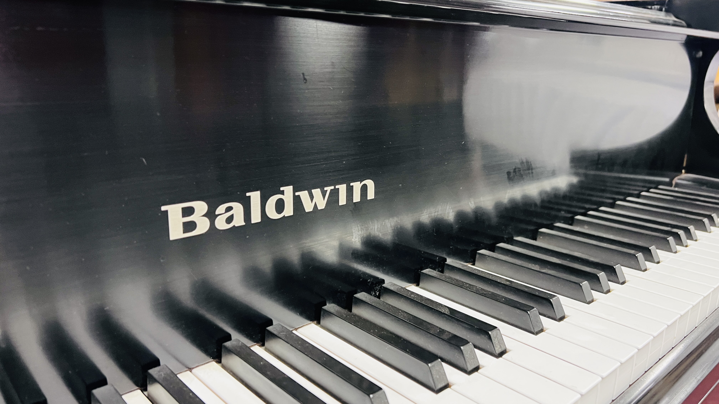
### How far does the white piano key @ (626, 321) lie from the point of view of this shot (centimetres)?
I'd say 39.7 cm.

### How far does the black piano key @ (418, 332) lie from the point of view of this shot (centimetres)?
I'd say 37.2 cm.

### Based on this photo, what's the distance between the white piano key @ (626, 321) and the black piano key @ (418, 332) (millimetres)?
120 mm

